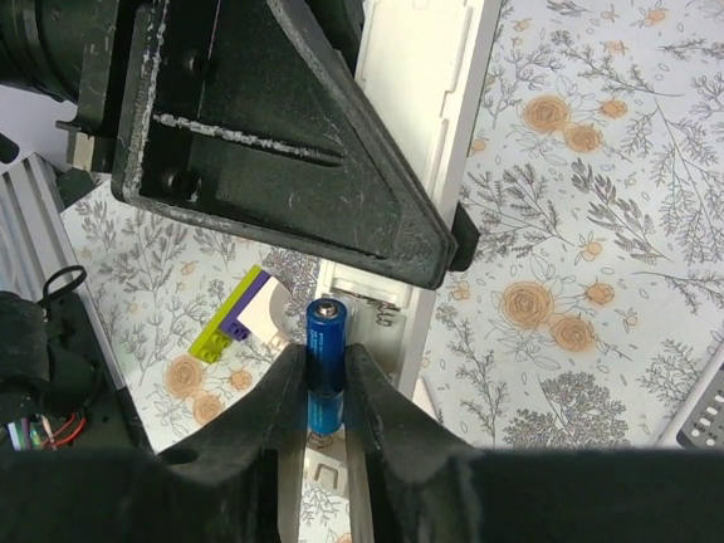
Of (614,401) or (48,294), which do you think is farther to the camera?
(48,294)

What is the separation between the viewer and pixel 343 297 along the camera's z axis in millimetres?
146

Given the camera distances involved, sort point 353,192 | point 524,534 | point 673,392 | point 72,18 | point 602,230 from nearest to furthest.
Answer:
point 524,534 < point 353,192 < point 72,18 < point 673,392 < point 602,230

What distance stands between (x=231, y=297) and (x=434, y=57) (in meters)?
0.370

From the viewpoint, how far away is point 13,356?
38.4 cm

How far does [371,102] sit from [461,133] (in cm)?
2.4

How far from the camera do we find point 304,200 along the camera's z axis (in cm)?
13.6

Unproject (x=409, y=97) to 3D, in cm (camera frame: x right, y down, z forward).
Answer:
(1.1, -4.2, 13.3)

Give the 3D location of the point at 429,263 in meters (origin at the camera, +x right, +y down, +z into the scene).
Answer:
(0.015, -0.002, 0.128)

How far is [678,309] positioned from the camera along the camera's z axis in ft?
1.376

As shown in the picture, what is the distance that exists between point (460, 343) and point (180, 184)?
1.103ft

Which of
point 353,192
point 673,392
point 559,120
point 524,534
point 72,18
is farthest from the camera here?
point 559,120

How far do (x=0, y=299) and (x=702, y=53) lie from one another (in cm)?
61.9

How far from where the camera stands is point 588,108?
0.498 m

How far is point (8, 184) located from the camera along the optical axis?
2.057 feet

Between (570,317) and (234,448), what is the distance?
0.400 meters

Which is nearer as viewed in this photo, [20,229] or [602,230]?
[602,230]

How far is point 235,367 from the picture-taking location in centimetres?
47.7

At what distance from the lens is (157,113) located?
0.435 ft

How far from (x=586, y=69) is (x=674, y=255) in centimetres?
19.3

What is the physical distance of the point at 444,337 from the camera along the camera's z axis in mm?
449

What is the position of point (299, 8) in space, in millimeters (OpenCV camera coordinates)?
(-15, -62, 129)
